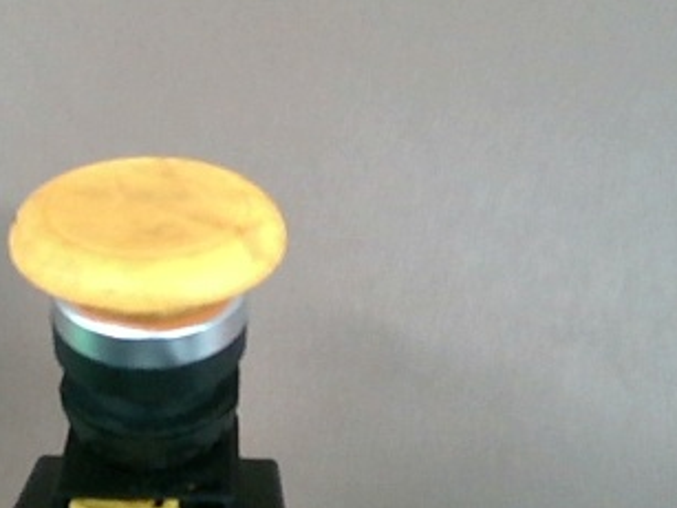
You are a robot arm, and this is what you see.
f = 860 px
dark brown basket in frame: No.
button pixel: column 148, row 343
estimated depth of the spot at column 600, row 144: 282 mm.
